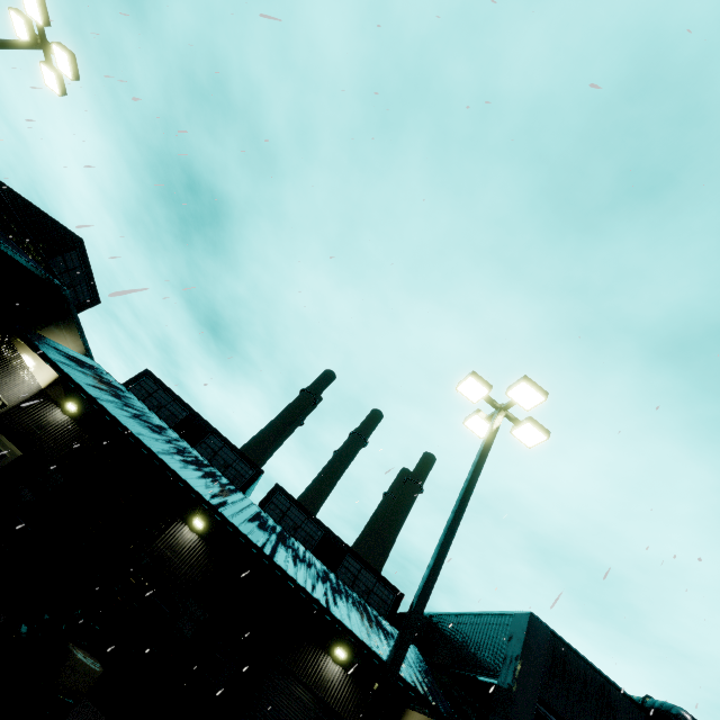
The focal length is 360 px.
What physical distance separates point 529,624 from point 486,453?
36.4 ft

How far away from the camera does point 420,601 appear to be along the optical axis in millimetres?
5941

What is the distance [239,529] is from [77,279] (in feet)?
56.2

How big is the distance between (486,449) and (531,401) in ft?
5.22

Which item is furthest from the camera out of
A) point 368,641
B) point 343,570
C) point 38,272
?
point 343,570

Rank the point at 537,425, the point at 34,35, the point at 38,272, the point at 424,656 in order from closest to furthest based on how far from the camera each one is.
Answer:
the point at 537,425 < the point at 34,35 < the point at 38,272 < the point at 424,656

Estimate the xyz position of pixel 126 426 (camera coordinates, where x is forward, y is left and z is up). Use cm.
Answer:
(1429, 927, -266)

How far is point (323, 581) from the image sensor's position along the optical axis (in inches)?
653

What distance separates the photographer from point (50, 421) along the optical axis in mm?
18609

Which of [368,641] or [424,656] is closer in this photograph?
[368,641]

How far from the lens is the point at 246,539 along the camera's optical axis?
13562mm

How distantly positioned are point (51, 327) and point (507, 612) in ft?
80.4

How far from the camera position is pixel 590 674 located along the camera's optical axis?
563 inches

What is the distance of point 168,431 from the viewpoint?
19453 millimetres

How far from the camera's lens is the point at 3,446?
17438mm

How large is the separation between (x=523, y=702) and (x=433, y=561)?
1152 cm

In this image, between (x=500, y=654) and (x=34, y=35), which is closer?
(x=34, y=35)

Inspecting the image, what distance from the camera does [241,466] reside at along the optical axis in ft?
78.3

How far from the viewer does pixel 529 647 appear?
13820 millimetres

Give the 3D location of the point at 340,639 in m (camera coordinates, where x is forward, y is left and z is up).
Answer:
(18.05, 0.99, -14.01)

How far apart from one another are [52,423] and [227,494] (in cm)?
1017

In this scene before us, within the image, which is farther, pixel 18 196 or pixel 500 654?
pixel 18 196

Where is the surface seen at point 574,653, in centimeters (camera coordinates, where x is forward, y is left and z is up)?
(1449, -863, -1180)
